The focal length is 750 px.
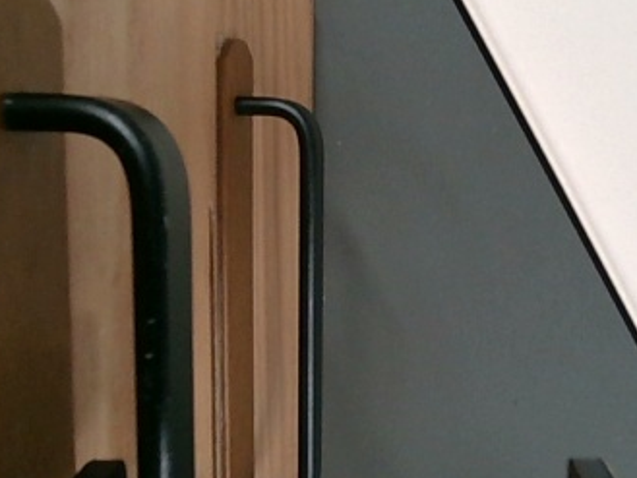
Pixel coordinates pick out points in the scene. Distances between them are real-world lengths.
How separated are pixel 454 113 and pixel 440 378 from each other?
147mm

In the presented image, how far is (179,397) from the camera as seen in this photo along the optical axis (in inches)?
5.63

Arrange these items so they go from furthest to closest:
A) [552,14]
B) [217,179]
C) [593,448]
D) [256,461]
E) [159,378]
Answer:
[593,448] → [552,14] → [256,461] → [217,179] → [159,378]

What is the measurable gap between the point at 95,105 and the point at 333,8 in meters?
0.281

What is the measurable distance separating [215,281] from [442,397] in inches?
7.76

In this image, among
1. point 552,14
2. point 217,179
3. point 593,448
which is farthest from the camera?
point 593,448

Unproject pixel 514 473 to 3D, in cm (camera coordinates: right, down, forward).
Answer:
(11.0, 13.1, 41.3)

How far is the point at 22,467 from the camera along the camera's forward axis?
0.147 meters

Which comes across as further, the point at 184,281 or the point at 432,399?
the point at 432,399

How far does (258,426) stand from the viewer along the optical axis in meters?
0.317

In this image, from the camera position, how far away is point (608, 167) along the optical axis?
0.373 metres

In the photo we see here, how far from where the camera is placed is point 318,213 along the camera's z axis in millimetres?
283

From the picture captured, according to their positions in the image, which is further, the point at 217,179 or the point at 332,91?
the point at 332,91

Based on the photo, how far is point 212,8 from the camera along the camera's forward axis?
25.1 cm

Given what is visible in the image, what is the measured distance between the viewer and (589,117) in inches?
14.61

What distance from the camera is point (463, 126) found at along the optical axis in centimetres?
38.8

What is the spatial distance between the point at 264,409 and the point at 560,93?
21.4cm

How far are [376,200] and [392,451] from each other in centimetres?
14.5

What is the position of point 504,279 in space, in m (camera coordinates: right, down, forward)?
(0.101, 0.022, 0.397)

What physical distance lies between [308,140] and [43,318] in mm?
143

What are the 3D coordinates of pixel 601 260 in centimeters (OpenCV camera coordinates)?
(14.8, 1.1, 37.9)

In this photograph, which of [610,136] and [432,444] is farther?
[432,444]

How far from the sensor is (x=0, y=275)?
139 millimetres
